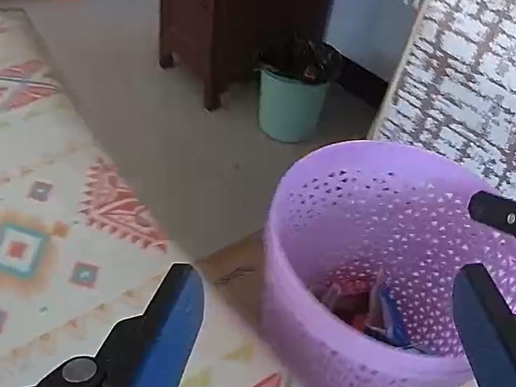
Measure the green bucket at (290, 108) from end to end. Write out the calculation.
Actual size ≈ 19.7 cm
Opposite edges: (260, 103), (319, 115)
Size in pixels = sqrt((319 - 260)^2 + (115 - 103)^2) = 60 px
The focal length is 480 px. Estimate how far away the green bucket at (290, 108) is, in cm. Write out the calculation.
Distance from the camera = focal length * actual size / size in pixels = 480 * 19.7 / 60 = 157.6 cm
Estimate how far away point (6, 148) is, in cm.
35.0
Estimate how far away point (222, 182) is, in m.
1.433
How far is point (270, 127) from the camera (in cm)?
160.5
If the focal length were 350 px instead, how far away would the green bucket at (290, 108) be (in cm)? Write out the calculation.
Distance from the camera = focal length * actual size / size in pixels = 350 * 19.7 / 60 = 114.9 cm
